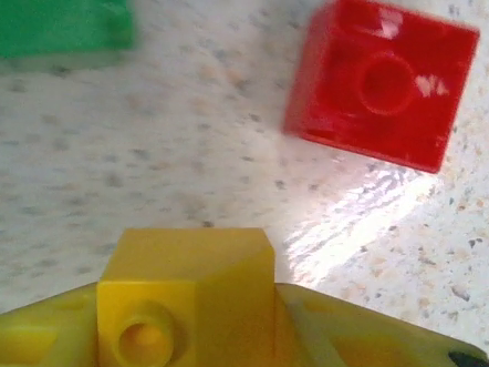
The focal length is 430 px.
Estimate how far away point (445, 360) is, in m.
0.06
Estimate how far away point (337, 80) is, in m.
0.09
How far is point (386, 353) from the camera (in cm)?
6.9
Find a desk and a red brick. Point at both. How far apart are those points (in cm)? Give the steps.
Desk: pixel (167, 161), depth ≈ 11.4 cm
Red brick: pixel (382, 82), depth ≈ 9.1 cm
Gap in the image plane ≈ 5.0 cm
Depth gap = 11.4 − 9.1 = 2.3 cm
Total distance = √(gap in the image plane² + depth gap²) = √(5.0² + 2.3²) = 5.5 cm
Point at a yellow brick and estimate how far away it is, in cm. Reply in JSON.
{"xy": [186, 298], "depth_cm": 6.9}
